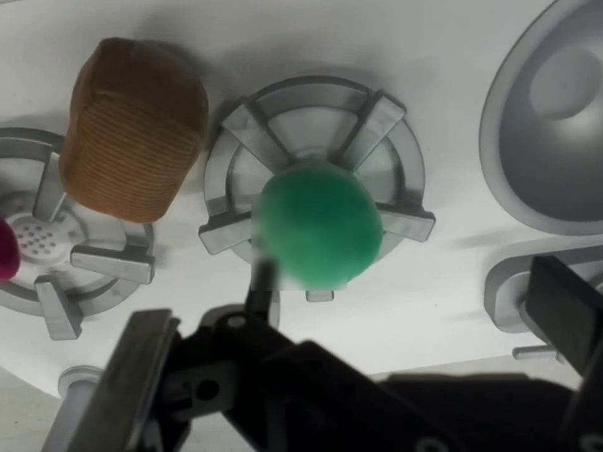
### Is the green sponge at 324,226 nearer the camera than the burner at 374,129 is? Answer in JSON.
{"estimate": true}

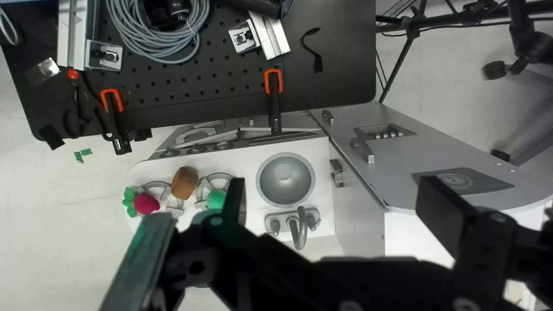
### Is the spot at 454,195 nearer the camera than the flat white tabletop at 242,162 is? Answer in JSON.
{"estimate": true}

